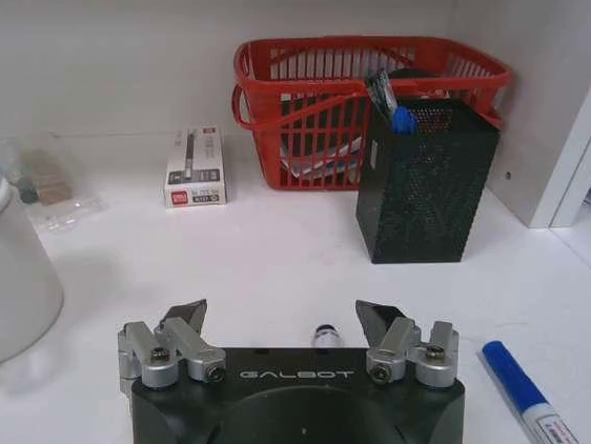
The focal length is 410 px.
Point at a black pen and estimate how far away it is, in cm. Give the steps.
Location: (325, 333)
Edge pixels: (313, 336), (340, 336)
Size in the image = 340 − 313 = 27 px
Physical size ≈ 1.7 cm
Depth = focal length × physical size / size in the image = 410 × 1.7 / 27 = 25.8 cm
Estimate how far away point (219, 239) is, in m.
0.354
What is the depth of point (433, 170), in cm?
28.1
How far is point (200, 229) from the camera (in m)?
0.366
